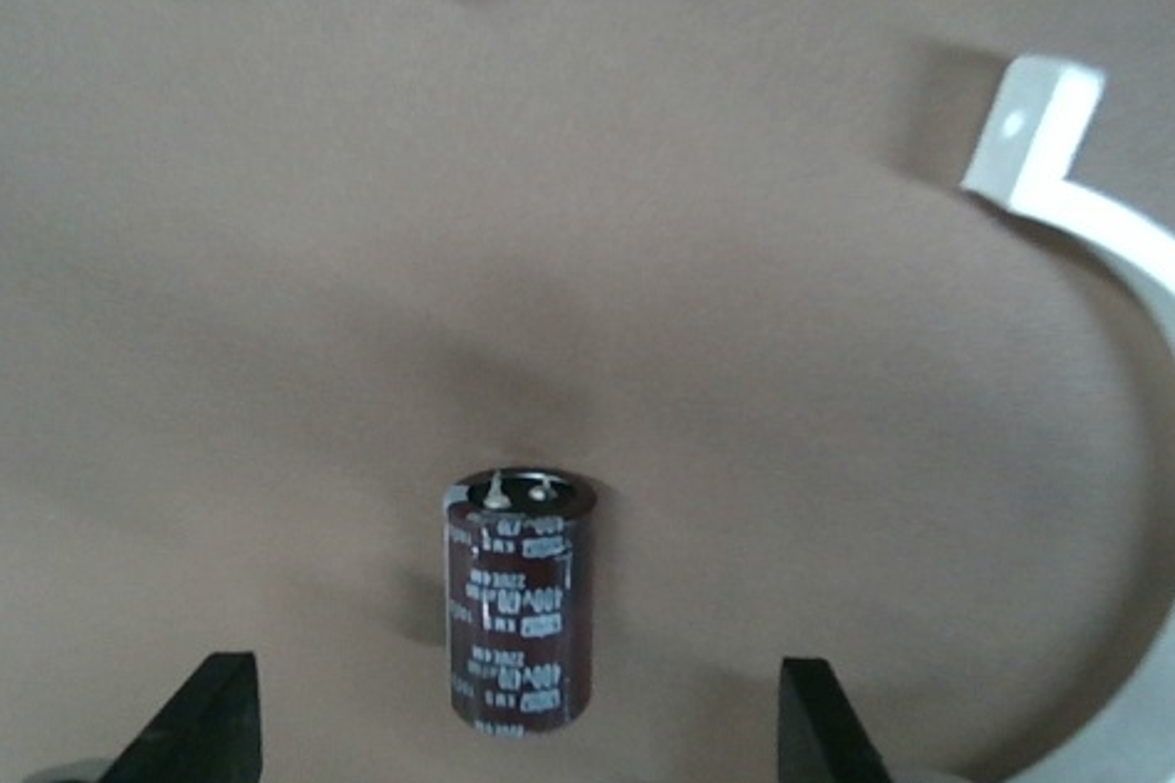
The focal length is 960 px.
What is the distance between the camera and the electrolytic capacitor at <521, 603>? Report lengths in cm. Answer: Approx. 18.4 cm.
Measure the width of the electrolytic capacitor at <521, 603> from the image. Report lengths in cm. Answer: Approx. 2.9 cm.
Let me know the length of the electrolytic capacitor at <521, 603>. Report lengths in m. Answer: Approx. 0.052 m.
